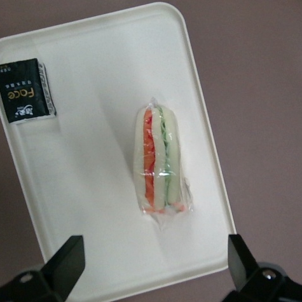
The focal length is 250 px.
* **the black packet located at 25,89 lateral side:** left
* **claw tip to the sandwich located at 158,163 distance (centimetres):** 12
* **the black packet located at 25,89 distance along gripper axis (centimetres):** 16
